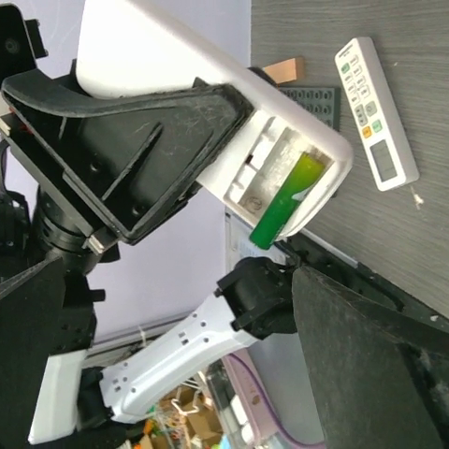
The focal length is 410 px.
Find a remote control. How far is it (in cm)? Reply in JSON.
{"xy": [393, 166], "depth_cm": 37.4}
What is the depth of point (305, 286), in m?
0.133
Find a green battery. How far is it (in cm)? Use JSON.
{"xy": [305, 175], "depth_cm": 15.3}
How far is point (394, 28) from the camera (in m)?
0.364
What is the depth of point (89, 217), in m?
0.202
